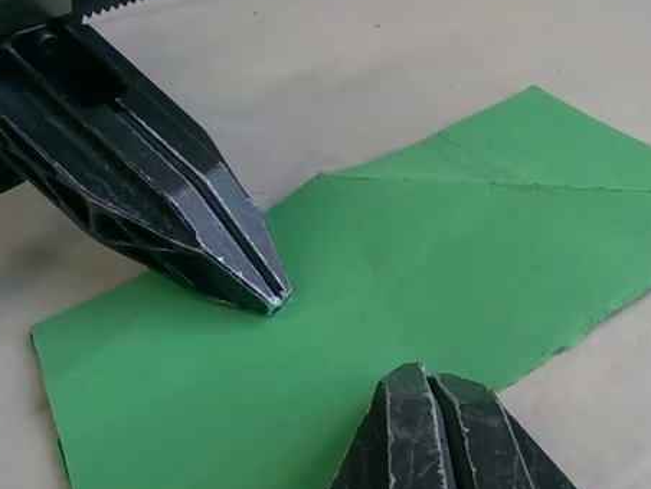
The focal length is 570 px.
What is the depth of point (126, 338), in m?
0.123
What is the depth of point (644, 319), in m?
0.115
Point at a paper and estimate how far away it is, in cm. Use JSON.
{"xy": [467, 254], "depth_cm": 12.8}
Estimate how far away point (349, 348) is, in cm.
11.7
